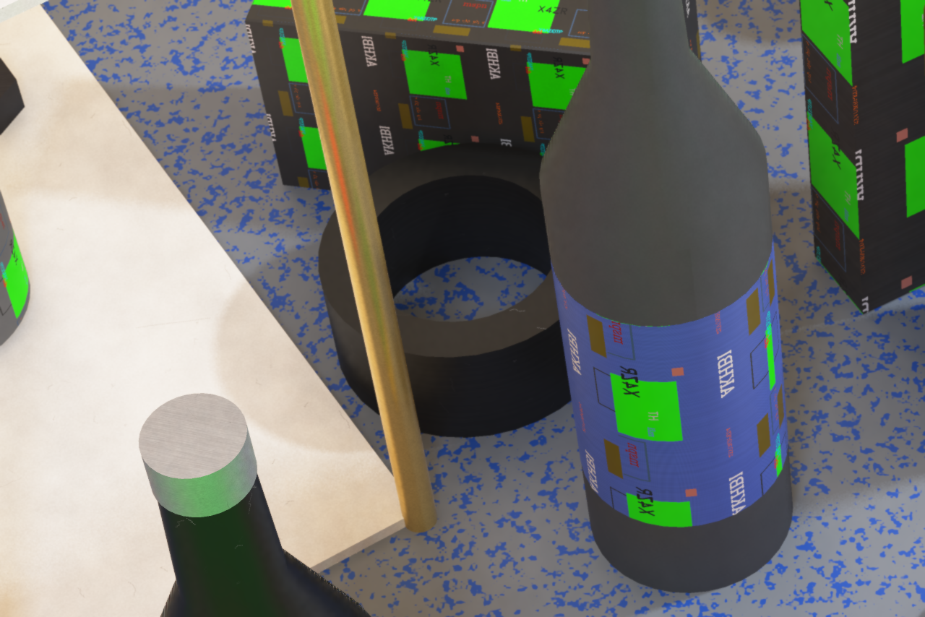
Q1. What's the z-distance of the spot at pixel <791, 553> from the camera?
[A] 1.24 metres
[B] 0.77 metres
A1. A

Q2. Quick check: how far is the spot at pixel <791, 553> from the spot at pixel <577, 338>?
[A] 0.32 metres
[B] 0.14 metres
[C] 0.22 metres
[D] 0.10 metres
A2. B

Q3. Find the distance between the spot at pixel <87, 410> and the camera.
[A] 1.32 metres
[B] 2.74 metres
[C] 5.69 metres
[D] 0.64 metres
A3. A

